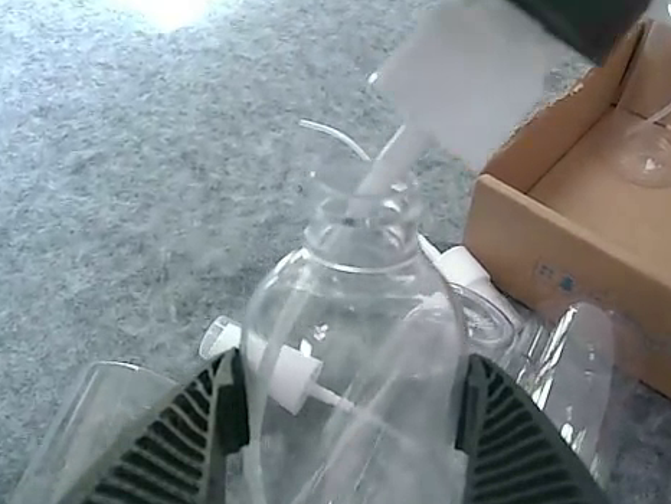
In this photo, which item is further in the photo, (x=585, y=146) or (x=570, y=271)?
(x=585, y=146)

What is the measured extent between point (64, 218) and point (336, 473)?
0.895 feet

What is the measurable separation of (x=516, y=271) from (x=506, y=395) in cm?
20.1

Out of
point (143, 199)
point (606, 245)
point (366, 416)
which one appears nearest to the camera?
point (366, 416)

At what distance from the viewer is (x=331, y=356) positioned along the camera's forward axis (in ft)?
0.417

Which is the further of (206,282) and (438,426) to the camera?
(206,282)

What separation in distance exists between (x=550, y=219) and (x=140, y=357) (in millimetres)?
196

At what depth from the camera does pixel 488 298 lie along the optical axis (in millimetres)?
311

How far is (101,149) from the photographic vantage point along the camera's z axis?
1.272ft

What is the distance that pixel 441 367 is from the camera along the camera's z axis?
0.127 m

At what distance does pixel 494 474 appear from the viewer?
96 millimetres

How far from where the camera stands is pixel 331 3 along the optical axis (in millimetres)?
490

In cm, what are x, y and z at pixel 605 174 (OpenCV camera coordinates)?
(16.1, -4.6, 38.2)

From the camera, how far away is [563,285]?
0.293 meters

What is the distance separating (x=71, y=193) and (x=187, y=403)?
0.939 feet

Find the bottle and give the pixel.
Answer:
[349,300]

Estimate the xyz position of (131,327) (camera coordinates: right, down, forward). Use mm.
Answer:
(-98, 36, 318)

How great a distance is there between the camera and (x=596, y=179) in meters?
0.379
